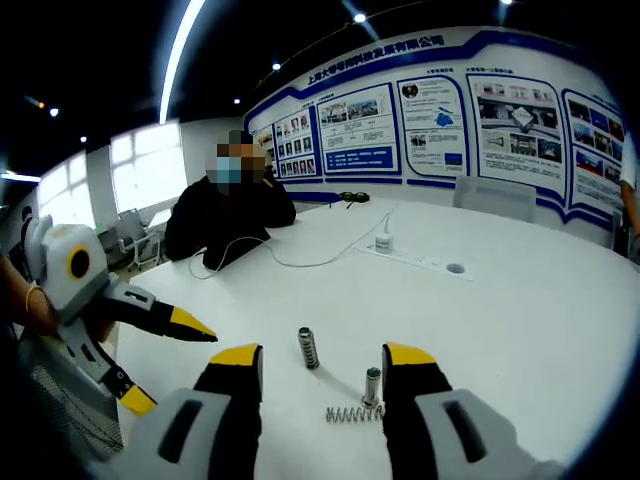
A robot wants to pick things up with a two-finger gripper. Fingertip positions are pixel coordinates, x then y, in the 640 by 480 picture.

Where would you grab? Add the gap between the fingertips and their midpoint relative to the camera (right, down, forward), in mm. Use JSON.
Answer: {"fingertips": [[292, 354], [325, 347]], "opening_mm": 36, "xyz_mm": [-16, 111, 205]}

